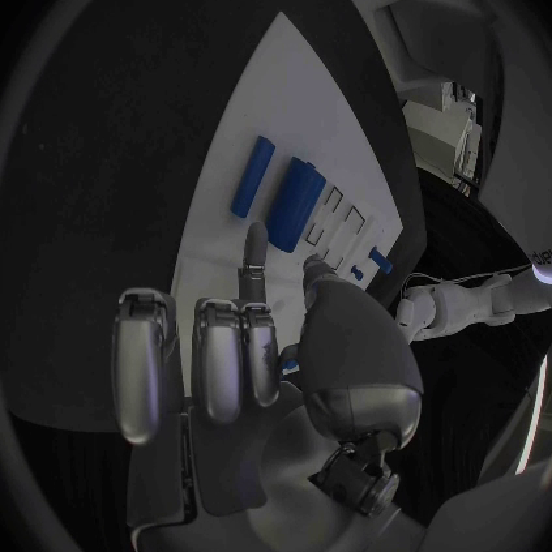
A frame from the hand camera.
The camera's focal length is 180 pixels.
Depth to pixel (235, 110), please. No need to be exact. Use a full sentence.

Pixel (235, 110) sits 101 millimetres from the camera.

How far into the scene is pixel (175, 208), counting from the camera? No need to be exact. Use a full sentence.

Along the camera's viewing axis, pixel (175, 208) is 120 millimetres out.

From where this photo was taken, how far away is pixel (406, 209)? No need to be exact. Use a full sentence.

Pixel (406, 209) sits 307 millimetres from the camera.

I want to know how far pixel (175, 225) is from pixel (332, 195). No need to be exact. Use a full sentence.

The estimated distance from pixel (332, 195) to pixel (175, 225) is 151 millimetres.

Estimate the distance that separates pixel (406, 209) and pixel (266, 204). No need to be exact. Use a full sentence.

Measured in 3D, the distance from pixel (406, 209) to pixel (266, 204) is 334 millimetres.

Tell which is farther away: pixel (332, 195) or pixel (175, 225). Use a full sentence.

In terms of distance to the camera, between pixel (332, 195) and pixel (175, 225) the larger belongs to pixel (332, 195).

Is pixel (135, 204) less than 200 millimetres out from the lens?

yep

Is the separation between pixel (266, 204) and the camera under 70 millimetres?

nope

